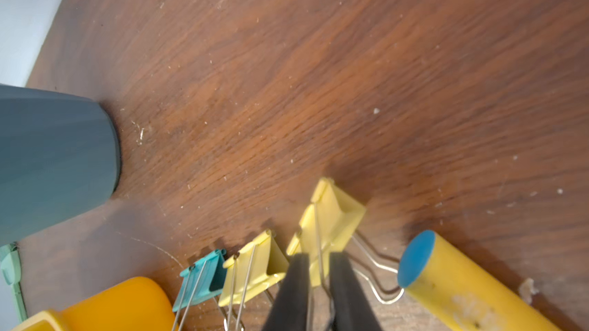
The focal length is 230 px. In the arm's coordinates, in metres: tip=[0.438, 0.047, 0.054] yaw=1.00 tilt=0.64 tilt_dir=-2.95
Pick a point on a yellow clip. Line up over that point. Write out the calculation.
Yellow clip: pixel (340, 211)
Where the gripper would land: (326, 249)
Error right in the image ≈ 0.007 m
Error up in the image ≈ 0.017 m
Image right, in the arm's axes = (cos(yaw), sin(yaw)) = (cos(1.00), sin(1.00)) = (0.540, 0.841)
Image up, in the arm's axes = (-sin(yaw), cos(yaw)) = (-0.841, 0.540)
Move = error right × image right + error up × image up = 0.007 × (0.540, 0.841) + 0.017 × (-0.841, 0.540) = (-0.011, 0.015) m
Goal = tip + move = (0.438, 0.047) + (-0.011, 0.015) = (0.427, 0.062) m
Distance to move = √((-0.011)² + 0.015²) = 0.019 m
Lined up before the move (within 0.02 m)? 0.019 < 0.02, so yes
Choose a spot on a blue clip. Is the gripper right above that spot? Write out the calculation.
Blue clip: pixel (213, 274)
Where the gripper would land: (326, 249)
Error right in the image ≈ -0.086 m
Error up in the image ≈ -0.038 m
Image right, in the arm's axes = (cos(yaw), sin(yaw)) = (cos(1.00), sin(1.00)) = (0.540, 0.841)
Image up, in the arm's axes = (-sin(yaw), cos(yaw)) = (-0.841, 0.540)
Move = error right × image right + error up × image up = -0.086 × (0.540, 0.841) + (-0.038) × (-0.841, 0.540) = (-0.014, -0.093) m
Goal = tip + move = (0.438, 0.047) + (-0.014, -0.093) = (0.424, -0.046) m
Distance to move = √((-0.014)² + (-0.093)²) = 0.094 m
Lined up (within 0.02 m)? 0.094 ≥ 0.02, so no
